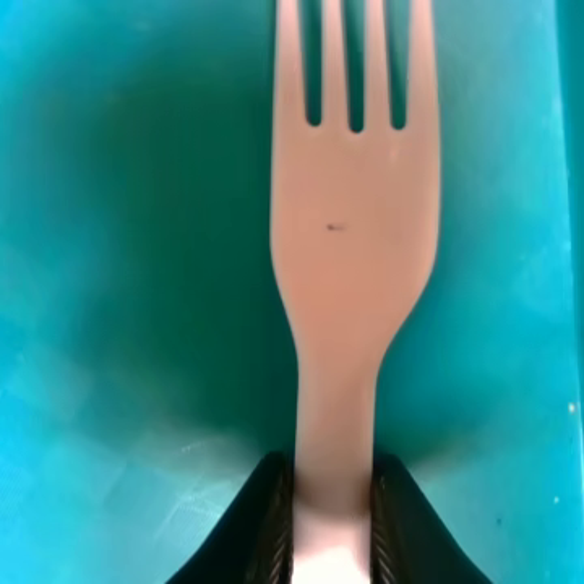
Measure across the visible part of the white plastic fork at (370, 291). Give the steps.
Real span ≈ 2.2 cm
Edge pixels: (281, 291), (420, 291)
Span in pixels = 420 - 281 = 139 px
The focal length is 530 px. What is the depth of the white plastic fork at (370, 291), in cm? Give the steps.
Depth = focal length * real span / span in pixels = 530 * 2.2 / 139 = 8.4 cm
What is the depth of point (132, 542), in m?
0.10
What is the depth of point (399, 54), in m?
0.08
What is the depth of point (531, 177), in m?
0.08
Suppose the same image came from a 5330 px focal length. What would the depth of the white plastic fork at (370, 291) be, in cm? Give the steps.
Depth = focal length * real span / span in pixels = 5330 * 2.2 / 139 = 84.4 cm
